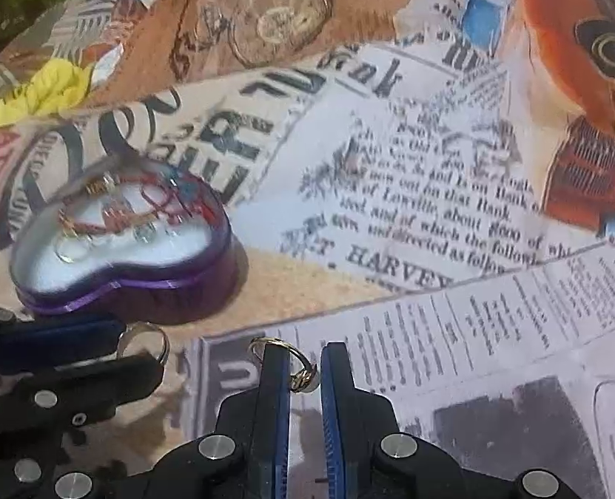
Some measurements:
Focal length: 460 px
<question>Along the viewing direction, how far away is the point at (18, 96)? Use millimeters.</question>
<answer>511</answer>
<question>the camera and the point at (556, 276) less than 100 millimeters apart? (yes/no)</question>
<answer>No</answer>
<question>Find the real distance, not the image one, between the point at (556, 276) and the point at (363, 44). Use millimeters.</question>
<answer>240</answer>
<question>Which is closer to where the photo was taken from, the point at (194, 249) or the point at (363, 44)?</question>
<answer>point at (194, 249)</answer>
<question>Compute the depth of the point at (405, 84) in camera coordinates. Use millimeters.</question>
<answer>319</answer>
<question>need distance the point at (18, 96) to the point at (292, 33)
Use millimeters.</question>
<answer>382</answer>
